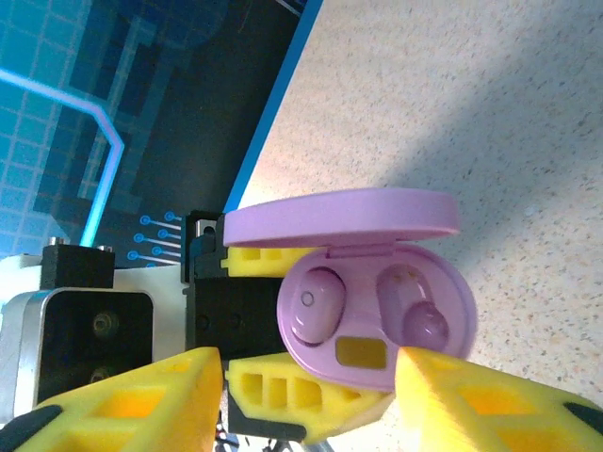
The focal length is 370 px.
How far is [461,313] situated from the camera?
0.295ft

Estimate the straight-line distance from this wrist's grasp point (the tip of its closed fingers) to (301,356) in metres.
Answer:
0.020

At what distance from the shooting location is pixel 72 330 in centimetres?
11.2

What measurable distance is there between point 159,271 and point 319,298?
9.1 centimetres

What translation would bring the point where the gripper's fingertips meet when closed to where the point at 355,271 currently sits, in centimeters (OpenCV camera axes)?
(1.4, -2.3, 1.2)

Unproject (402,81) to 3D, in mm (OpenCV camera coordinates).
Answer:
(113, -169, 417)

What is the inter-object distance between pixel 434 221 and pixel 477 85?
32.7cm

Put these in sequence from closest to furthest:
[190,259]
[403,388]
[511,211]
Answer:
[403,388] → [190,259] → [511,211]

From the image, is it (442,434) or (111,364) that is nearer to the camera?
(442,434)

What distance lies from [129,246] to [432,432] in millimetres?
698

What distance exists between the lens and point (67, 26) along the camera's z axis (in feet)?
1.684

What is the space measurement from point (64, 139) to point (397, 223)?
639 mm

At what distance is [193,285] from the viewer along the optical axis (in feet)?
0.511

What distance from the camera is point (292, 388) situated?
0.397 feet

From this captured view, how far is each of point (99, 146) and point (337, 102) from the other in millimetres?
387

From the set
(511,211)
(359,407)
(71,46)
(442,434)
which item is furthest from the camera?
(71,46)

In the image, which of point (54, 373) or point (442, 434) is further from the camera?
point (54, 373)

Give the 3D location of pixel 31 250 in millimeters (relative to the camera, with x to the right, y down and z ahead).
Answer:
(-445, 35, 599)

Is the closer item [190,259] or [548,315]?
[190,259]

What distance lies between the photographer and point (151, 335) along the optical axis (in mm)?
136

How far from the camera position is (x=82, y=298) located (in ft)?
0.383

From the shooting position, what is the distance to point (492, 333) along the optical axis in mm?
280

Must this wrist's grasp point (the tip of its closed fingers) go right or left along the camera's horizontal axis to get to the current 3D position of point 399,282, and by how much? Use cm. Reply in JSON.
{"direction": "right", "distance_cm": 2.5}

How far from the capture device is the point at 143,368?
0.078m

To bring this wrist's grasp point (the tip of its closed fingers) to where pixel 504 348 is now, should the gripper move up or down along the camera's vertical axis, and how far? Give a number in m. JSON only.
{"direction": "down", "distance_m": 0.054}

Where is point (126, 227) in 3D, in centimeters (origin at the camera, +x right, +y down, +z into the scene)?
(-31.7, -0.4, 66.1)

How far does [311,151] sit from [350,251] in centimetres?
43.8
